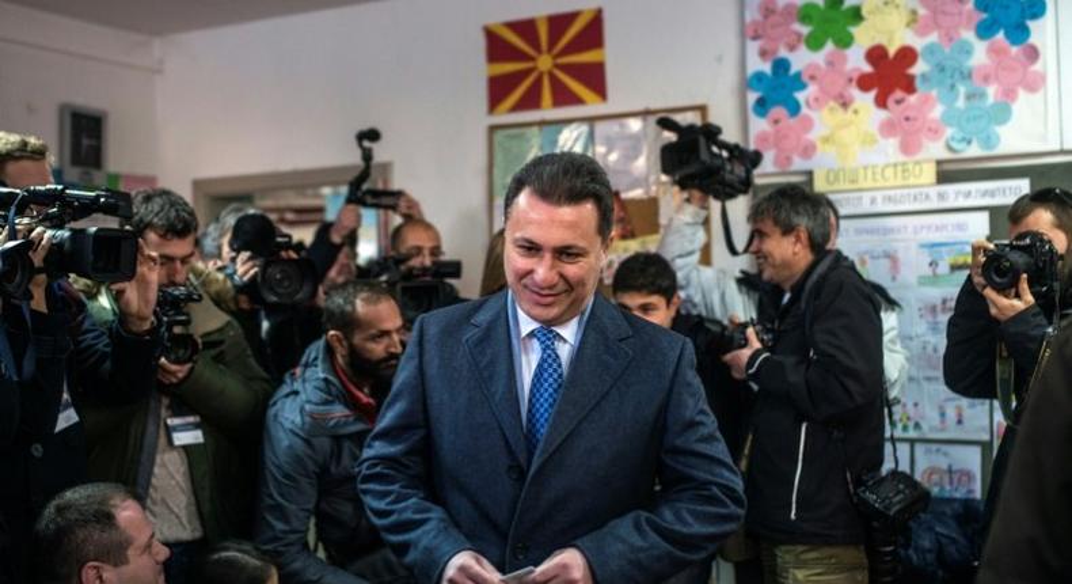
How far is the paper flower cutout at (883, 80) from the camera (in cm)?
359.2
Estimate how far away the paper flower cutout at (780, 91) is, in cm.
376.8
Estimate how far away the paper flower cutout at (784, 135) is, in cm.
374.4
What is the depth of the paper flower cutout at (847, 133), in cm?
364.8
